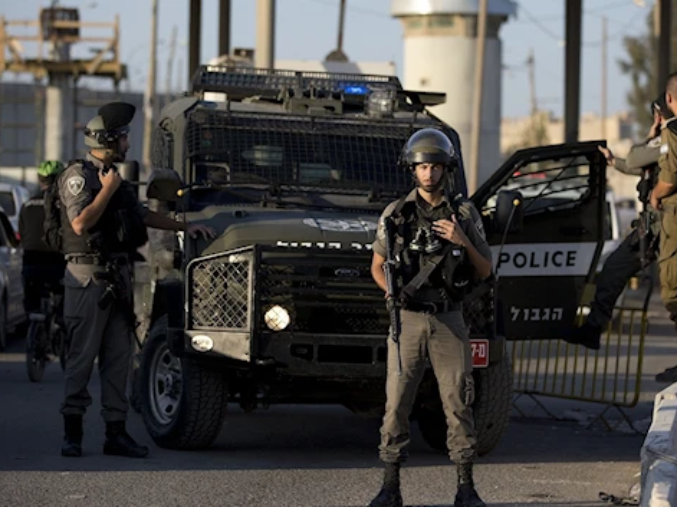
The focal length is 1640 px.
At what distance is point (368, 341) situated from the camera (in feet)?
32.1

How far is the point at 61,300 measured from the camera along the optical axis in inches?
565

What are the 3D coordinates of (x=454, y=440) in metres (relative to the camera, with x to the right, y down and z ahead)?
(0.58, 0.93, 8.12)

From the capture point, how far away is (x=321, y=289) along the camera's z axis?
9791 millimetres

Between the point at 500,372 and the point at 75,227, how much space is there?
277cm

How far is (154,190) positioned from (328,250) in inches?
47.0

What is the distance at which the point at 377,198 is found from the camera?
11092mm

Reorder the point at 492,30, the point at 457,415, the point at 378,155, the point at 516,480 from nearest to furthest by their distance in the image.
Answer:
the point at 457,415, the point at 516,480, the point at 378,155, the point at 492,30

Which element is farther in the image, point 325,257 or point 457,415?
point 325,257

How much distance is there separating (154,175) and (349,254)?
4.55ft

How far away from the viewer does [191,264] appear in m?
9.99

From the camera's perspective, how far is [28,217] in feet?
47.0

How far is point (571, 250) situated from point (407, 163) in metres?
4.10

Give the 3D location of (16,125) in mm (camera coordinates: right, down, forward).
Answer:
(-12847, -5105, 65395)

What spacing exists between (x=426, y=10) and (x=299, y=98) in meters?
31.9

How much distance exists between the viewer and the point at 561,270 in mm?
11959

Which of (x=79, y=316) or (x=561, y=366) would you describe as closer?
(x=79, y=316)

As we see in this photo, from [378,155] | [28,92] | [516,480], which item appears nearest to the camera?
[516,480]

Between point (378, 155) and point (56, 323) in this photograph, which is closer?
point (378, 155)

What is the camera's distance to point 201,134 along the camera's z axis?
1128 centimetres

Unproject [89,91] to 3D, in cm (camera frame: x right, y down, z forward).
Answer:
(-1190, -777, 7839)

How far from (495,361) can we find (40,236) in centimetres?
566

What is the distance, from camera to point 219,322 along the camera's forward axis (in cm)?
990
